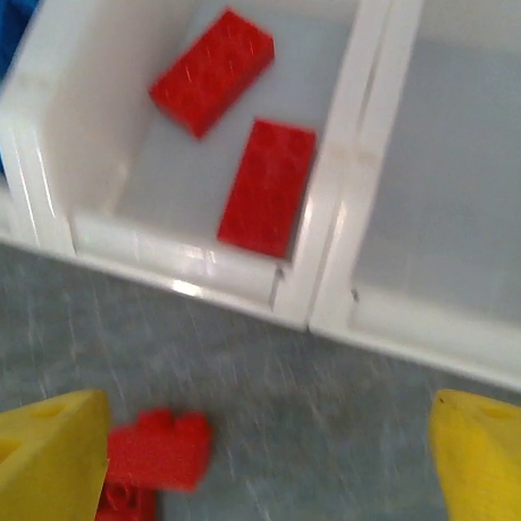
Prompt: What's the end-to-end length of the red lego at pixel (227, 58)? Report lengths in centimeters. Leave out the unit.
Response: 6.4

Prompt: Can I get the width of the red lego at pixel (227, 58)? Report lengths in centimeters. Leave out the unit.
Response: 3.4

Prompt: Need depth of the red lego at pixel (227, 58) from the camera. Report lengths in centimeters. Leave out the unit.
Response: 22.5

